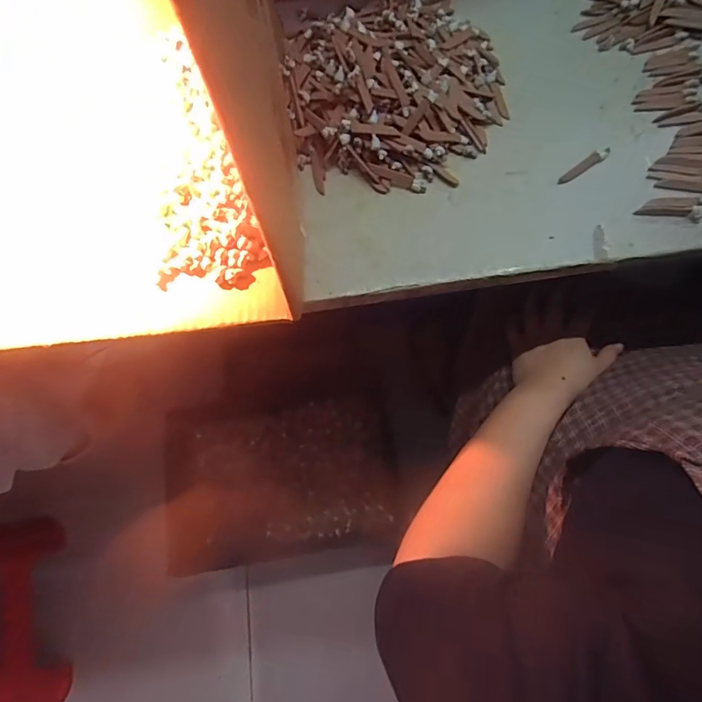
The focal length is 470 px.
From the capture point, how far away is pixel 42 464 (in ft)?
2.939

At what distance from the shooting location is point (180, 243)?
0.407 metres

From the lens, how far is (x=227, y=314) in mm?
396

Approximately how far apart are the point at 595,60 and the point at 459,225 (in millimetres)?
247

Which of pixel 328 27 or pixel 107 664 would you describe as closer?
pixel 328 27

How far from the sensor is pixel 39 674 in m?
0.882

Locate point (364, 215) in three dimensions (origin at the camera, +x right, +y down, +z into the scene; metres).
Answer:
(0.013, -0.126, 0.433)

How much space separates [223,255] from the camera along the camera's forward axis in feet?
1.320

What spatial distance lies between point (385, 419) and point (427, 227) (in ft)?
1.955

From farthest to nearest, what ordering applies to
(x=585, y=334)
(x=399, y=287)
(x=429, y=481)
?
(x=429, y=481) > (x=585, y=334) > (x=399, y=287)

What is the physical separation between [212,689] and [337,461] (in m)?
0.550

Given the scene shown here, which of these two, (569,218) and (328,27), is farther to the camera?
(328,27)

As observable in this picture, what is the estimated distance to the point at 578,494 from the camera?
1.201 ft

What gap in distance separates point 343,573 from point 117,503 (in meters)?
0.515

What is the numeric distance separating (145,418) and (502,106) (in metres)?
0.918

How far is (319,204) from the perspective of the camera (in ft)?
1.444

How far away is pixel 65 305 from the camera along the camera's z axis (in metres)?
0.408

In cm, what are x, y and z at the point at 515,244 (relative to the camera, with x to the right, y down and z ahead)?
(14.7, -9.5, 41.3)

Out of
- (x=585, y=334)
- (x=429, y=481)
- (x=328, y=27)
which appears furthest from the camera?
(x=429, y=481)

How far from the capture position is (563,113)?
45.7cm

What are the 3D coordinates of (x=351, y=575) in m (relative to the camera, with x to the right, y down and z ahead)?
(0.003, 0.494, 1.027)

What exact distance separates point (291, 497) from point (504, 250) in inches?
27.20
